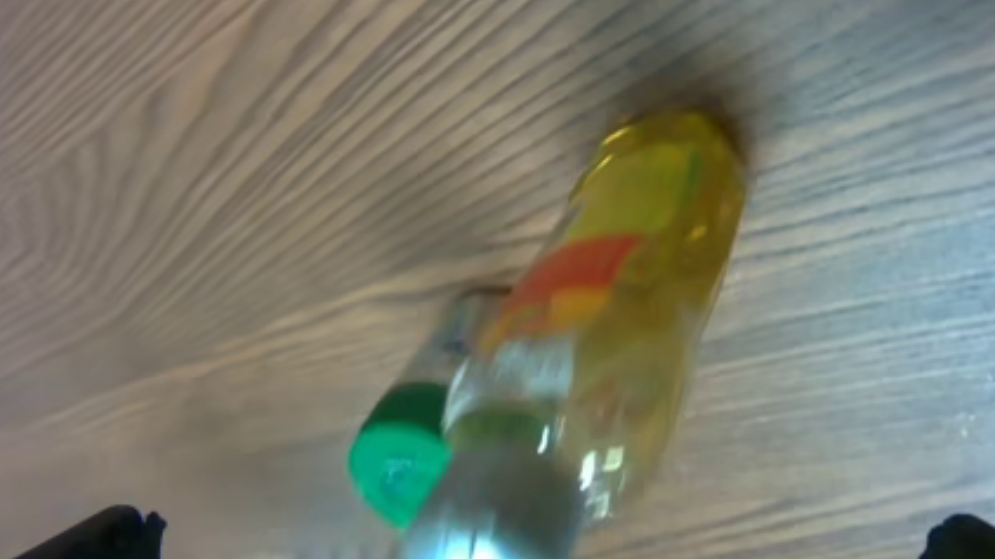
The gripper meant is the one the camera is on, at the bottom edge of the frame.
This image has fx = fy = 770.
In camera coordinates, the small bottle near column 564, row 395 has a depth of 0.153 m.
